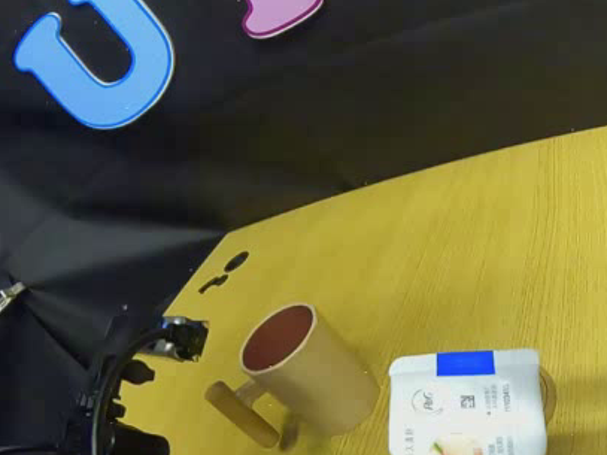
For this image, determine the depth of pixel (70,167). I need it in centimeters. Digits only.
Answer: 93.5
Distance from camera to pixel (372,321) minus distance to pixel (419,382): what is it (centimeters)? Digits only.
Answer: 35.7
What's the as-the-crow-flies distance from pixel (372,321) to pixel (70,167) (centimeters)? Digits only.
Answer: 78.0
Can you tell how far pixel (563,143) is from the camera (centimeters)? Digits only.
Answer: 60.6
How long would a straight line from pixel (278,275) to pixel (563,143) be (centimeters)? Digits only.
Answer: 48.2
